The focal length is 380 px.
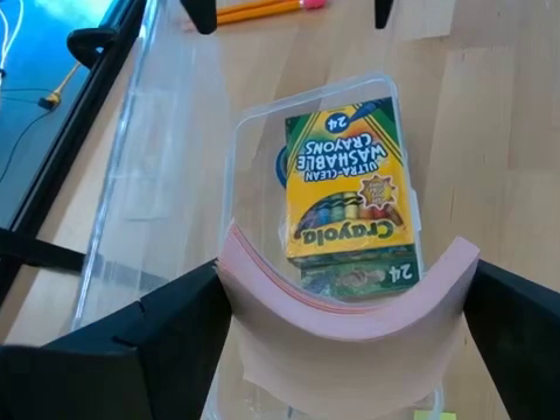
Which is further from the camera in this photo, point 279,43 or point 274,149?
point 279,43

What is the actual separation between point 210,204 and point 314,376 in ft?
0.779

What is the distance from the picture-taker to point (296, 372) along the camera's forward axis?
9.3 cm

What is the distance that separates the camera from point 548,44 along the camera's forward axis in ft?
0.778

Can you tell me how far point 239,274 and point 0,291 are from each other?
15.86 inches

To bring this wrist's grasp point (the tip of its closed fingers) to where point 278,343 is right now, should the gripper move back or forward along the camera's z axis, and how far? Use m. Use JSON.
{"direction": "back", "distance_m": 0.019}

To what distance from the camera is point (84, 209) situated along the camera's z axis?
38.7 cm

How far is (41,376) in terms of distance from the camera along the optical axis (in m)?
0.046

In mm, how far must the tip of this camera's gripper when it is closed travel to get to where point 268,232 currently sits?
171

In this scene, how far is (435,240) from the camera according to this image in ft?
0.717

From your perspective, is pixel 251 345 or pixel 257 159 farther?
pixel 257 159

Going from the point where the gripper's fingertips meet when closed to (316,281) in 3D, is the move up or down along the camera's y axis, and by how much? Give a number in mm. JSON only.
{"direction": "down", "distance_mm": 24}

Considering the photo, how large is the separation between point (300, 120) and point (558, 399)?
207 millimetres

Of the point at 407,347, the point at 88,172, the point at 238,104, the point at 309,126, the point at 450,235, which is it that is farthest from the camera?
the point at 88,172

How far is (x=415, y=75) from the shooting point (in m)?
0.276

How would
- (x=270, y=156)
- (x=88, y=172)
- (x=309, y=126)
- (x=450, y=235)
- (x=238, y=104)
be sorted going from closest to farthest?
(x=450, y=235) → (x=309, y=126) → (x=270, y=156) → (x=238, y=104) → (x=88, y=172)

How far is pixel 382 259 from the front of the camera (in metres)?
0.205

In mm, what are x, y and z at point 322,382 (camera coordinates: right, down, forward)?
(10, 42, 91)

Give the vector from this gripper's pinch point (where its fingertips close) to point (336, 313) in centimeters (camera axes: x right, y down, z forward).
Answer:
(-0.7, 0.2, -2.8)

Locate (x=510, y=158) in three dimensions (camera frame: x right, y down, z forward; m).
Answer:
(0.141, -0.032, 0.219)

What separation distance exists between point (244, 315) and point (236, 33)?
0.375 meters

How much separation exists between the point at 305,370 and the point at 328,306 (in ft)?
0.067

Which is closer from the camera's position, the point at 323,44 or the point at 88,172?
the point at 323,44

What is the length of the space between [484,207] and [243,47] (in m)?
0.285

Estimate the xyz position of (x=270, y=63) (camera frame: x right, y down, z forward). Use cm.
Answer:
(-0.9, -13.8, 35.8)

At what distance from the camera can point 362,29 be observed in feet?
1.057

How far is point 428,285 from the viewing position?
3.12 inches
